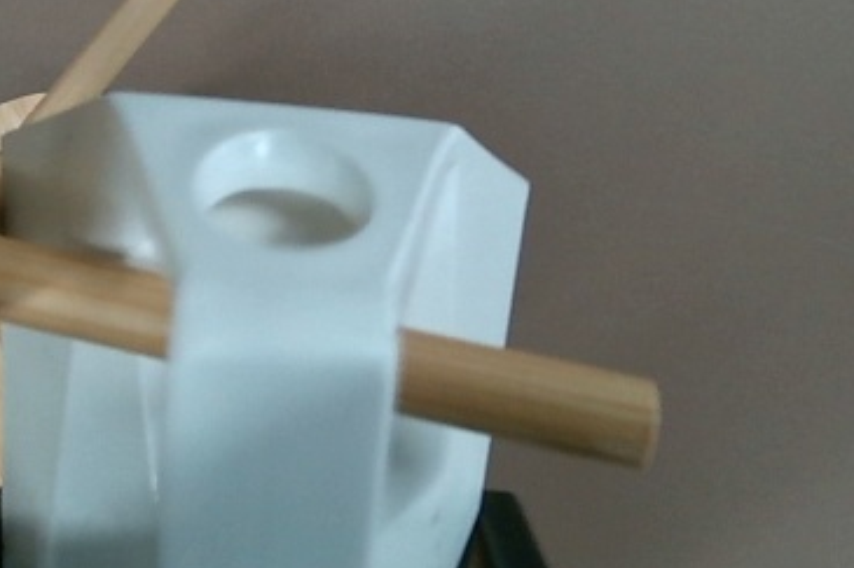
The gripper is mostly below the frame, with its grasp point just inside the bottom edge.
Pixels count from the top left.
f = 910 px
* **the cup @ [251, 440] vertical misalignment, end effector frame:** up by 4 cm
